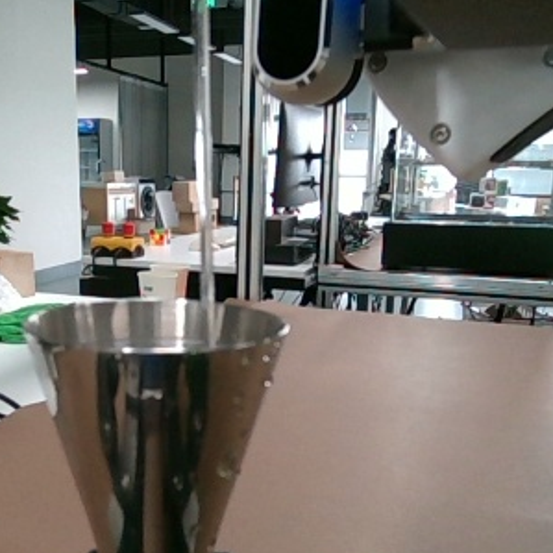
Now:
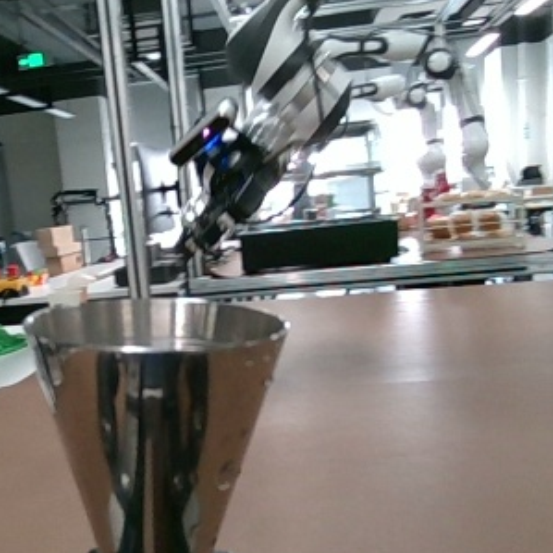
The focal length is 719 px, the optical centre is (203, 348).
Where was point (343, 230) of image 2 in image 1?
[511, 233]
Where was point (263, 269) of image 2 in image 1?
[406, 265]
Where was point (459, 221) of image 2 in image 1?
out of view
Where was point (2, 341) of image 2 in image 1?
hidden
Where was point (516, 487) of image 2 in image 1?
out of view
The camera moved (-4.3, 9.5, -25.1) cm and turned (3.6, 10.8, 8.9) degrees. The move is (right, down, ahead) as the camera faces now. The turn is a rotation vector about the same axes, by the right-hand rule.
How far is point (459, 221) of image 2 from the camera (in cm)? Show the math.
Same point in image 1: out of view, so can't triangulate
Depth ≈ 230.1 cm
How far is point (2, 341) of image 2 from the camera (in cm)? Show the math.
Same point in image 1: hidden, so can't triangulate
Depth ≈ 133.9 cm
